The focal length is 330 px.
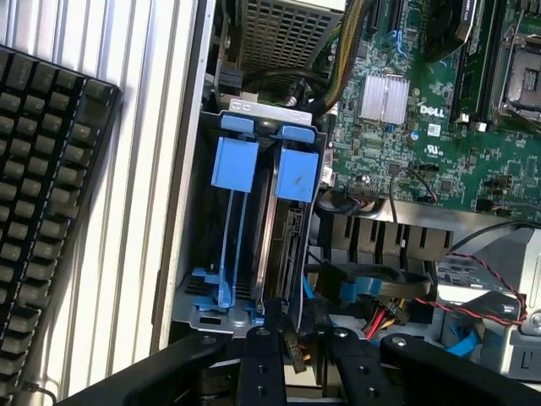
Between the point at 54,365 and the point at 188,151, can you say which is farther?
the point at 54,365

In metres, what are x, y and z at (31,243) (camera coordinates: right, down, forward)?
(-0.209, 0.032, 0.288)

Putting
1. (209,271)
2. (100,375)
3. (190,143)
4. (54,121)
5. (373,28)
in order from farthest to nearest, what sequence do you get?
(100,375) → (373,28) → (54,121) → (209,271) → (190,143)

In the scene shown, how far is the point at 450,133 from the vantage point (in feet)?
1.10

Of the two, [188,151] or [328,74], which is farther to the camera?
[328,74]

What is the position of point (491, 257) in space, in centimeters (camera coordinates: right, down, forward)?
(19.7, 4.5, 29.3)

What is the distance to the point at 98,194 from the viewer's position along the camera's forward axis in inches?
12.63

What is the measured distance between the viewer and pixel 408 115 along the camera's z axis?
32.8 cm

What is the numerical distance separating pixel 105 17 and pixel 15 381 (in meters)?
0.34

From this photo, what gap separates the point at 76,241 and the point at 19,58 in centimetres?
16.5

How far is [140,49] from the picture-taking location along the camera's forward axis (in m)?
0.32

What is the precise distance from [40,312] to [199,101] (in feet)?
0.88

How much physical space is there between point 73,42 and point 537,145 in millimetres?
479

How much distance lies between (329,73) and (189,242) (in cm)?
20.7

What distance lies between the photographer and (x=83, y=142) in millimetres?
285

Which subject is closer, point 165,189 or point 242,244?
point 242,244

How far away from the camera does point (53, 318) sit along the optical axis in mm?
320

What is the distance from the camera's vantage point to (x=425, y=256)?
0.26 m

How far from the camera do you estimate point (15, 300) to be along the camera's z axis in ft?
0.96

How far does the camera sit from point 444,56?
28.7cm

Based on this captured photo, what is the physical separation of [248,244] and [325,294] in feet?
0.20

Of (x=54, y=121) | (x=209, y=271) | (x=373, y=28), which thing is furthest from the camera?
(x=373, y=28)

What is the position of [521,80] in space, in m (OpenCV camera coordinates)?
(0.259, -0.130, 0.339)
